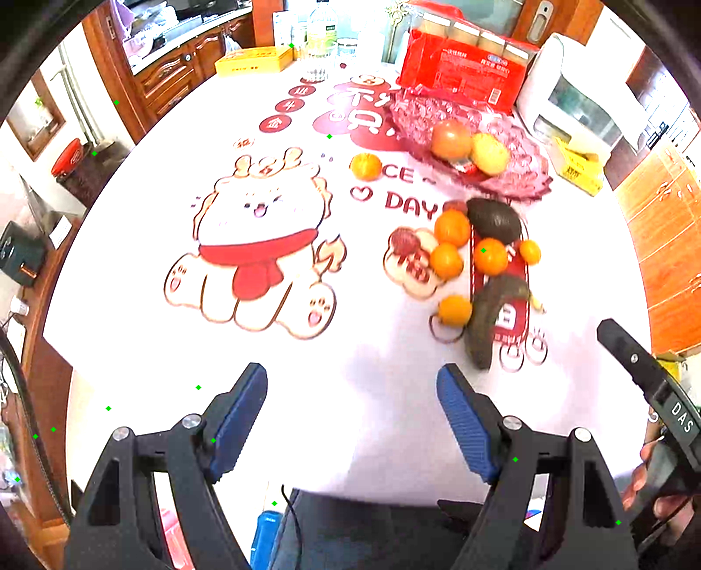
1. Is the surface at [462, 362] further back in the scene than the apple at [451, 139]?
no
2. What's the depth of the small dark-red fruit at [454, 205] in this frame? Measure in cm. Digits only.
30.3
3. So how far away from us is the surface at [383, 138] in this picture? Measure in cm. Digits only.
37.4
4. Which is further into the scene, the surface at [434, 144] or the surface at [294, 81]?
surface at [294, 81]
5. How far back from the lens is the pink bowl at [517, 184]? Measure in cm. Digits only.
32.4
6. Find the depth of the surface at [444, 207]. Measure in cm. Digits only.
31.4
